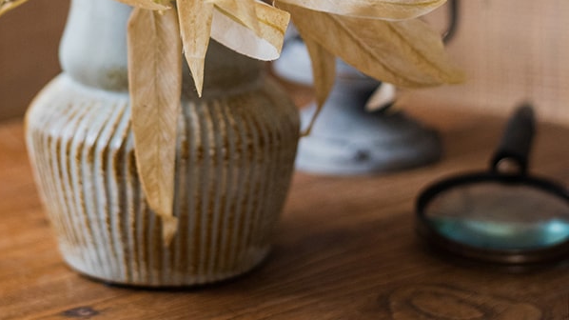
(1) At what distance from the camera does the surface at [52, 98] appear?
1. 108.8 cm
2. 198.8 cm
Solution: 1.
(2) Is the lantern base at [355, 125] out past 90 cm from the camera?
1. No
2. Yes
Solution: 2.
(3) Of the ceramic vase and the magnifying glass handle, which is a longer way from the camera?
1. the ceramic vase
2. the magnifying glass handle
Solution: 2.
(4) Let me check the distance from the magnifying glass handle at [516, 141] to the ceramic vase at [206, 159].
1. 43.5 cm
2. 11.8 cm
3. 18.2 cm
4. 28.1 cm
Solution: 4.
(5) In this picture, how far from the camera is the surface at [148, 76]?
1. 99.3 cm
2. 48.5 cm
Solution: 1.
